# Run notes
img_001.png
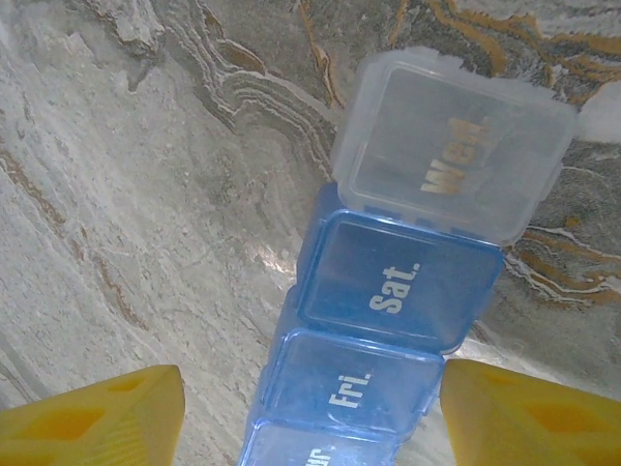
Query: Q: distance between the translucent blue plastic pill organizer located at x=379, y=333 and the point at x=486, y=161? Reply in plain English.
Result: Estimated: 4.4 cm.
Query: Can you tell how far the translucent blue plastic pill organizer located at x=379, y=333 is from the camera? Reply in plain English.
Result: It's 9.3 cm away.
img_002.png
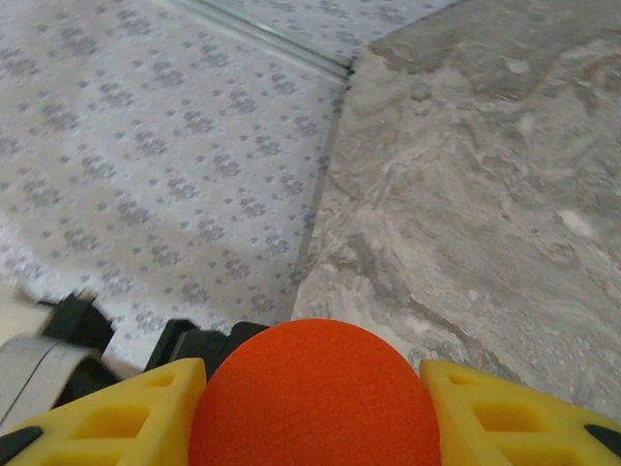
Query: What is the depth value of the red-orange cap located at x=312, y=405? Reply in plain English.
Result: Maybe 7.9 cm.
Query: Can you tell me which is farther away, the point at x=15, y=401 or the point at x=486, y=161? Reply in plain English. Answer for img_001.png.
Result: The point at x=15, y=401, it's more distant.
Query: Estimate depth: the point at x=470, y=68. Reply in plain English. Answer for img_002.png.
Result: Close to 46.2 cm.
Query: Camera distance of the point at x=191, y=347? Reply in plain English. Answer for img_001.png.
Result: The depth is 15.0 cm.
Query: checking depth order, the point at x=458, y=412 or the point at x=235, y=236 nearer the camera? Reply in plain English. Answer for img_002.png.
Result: Looks like the point at x=458, y=412.
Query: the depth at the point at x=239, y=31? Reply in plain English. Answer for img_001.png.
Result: Looks like 10.9 cm.
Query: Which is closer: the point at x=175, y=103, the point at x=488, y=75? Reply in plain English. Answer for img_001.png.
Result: Pretty sure it's the point at x=488, y=75.
